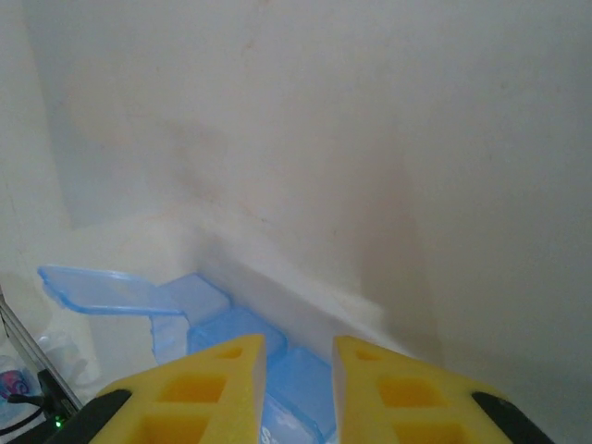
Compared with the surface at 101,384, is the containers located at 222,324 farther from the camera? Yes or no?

No.

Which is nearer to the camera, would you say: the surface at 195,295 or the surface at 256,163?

The surface at 256,163.

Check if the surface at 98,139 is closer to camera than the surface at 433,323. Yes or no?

No.

